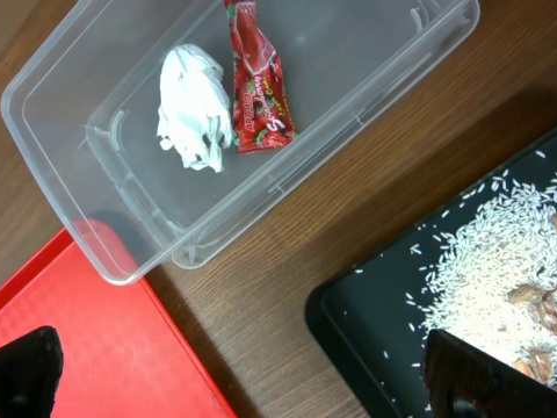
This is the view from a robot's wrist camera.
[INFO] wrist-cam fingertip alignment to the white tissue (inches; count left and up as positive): 1.6, 0.8
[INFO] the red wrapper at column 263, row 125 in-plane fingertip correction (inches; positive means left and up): -0.7, 0.1
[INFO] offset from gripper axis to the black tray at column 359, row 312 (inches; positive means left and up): -3.7, -5.3
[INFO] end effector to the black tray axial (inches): 6.7
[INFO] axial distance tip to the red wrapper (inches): 9.4
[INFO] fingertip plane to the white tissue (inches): 10.0
